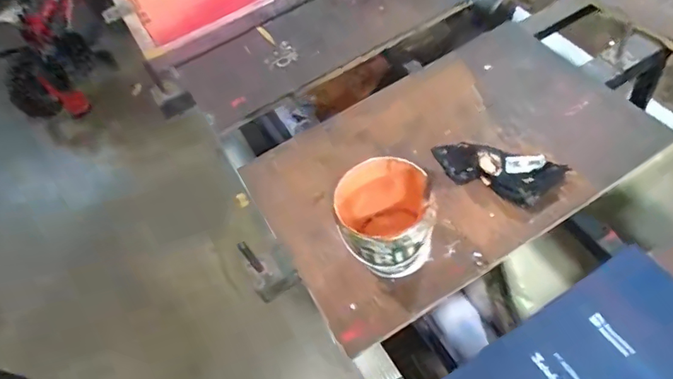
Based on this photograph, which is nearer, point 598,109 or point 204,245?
point 598,109

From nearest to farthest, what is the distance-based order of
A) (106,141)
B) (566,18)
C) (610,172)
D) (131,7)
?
(610,172) < (566,18) < (131,7) < (106,141)

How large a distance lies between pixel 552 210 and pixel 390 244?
28.1 centimetres

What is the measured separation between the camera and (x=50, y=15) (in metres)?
2.445

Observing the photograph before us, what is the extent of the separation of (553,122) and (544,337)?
382 millimetres

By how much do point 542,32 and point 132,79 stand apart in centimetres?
181.3

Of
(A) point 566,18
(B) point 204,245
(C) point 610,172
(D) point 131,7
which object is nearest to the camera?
(C) point 610,172

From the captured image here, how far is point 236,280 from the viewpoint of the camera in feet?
6.431

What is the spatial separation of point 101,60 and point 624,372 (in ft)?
8.358

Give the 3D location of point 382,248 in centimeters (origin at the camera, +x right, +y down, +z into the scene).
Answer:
(5.8, 7.3, 58.9)

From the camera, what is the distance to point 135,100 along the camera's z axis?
2.180 metres

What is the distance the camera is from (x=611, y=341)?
0.552m

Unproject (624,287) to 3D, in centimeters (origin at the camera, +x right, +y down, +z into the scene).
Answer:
(36.8, 12.4, 57.3)

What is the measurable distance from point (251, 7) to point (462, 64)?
1.656 feet

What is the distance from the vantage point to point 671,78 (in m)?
1.947

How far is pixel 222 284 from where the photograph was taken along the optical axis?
6.454 feet

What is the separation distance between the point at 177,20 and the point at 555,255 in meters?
1.120

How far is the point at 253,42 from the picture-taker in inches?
44.67

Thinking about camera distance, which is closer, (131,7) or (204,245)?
(131,7)

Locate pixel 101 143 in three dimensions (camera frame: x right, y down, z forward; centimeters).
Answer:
(-106.2, -20.6, 233.5)

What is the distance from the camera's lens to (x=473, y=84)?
836 millimetres

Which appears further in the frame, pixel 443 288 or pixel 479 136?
pixel 479 136

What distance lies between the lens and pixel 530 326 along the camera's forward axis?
578 mm
